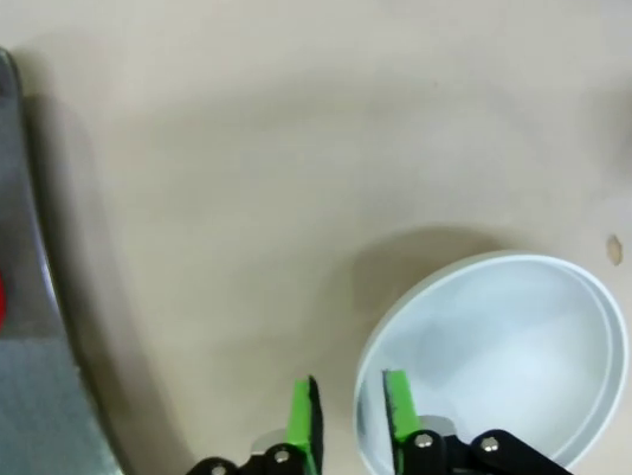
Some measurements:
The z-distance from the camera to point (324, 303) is 7 in.
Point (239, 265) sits 7 in from the camera.
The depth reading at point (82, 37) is 6 in.
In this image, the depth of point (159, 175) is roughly 6 in.
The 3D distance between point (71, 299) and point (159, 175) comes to 3 in.
